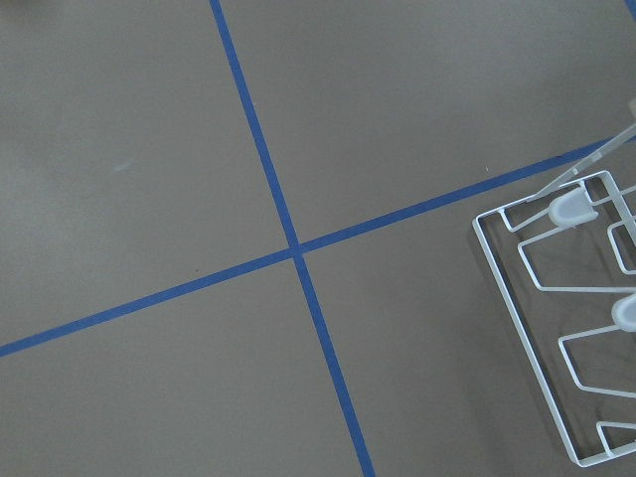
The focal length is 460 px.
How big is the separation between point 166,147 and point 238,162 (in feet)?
0.255

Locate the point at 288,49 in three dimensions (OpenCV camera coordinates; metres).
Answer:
(-0.031, -0.201, 0.485)

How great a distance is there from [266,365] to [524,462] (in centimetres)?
24.0

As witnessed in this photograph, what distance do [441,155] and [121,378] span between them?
0.374m

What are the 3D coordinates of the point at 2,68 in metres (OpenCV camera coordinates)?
(-0.350, -0.191, 0.508)

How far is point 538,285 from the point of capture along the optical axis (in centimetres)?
41.5

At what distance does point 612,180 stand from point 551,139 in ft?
0.217

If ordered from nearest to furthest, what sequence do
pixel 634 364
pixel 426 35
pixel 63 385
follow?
pixel 634 364
pixel 63 385
pixel 426 35

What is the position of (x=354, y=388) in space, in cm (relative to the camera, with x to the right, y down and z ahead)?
(3.3, 13.4, 41.8)

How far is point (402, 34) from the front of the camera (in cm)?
47.7

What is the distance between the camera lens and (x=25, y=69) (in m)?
0.505

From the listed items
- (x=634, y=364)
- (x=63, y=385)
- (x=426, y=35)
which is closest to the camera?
(x=634, y=364)

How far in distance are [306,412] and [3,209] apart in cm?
37.3

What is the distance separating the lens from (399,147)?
45.6 centimetres

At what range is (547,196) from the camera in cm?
43.5

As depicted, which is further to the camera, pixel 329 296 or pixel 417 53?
pixel 417 53

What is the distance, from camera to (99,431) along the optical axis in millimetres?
430

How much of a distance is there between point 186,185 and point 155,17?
0.197 metres

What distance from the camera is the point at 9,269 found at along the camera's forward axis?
1.528 ft

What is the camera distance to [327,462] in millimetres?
409

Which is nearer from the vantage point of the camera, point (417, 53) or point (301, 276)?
point (301, 276)

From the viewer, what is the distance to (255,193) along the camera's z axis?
0.459 metres
